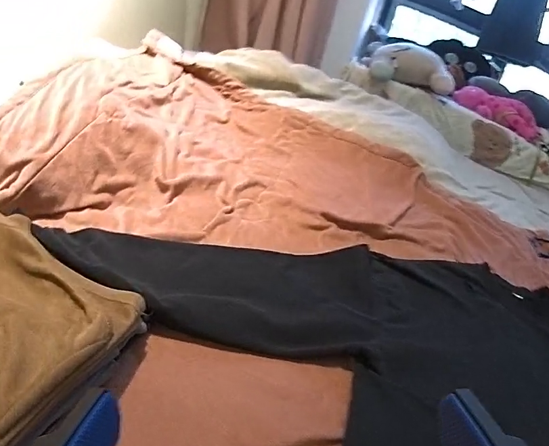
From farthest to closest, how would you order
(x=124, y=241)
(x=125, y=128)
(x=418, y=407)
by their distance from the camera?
(x=125, y=128)
(x=124, y=241)
(x=418, y=407)

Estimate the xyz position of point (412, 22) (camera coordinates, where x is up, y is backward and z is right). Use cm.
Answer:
(120.4, -215.6, 80.3)

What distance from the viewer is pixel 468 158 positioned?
5.265ft

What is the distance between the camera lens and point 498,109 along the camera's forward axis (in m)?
1.60

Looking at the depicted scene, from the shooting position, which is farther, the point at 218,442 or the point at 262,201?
the point at 262,201

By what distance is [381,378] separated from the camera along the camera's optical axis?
1.354 feet

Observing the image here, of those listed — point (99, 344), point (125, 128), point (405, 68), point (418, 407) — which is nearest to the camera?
point (99, 344)

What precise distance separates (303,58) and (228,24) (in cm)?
34.3

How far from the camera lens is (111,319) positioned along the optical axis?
317 millimetres

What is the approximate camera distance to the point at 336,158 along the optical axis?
957 millimetres

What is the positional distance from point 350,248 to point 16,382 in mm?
503

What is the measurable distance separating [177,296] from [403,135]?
86.9cm

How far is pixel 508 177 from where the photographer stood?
4.946ft

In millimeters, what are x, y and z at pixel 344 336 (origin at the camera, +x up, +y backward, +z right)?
(-128, -453, 80)

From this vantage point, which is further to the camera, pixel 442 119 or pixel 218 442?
pixel 442 119

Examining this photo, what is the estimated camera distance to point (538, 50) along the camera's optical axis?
1.68 m

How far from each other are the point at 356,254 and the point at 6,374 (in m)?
0.50

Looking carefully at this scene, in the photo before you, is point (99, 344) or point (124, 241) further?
point (124, 241)

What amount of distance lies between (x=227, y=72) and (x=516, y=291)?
34.18 inches

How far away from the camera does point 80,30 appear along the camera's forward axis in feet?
3.16

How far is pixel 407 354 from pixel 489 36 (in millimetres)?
1862

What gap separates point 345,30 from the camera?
1562 mm

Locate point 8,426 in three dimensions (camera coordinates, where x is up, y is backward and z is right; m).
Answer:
(-0.117, -0.191, -0.163)
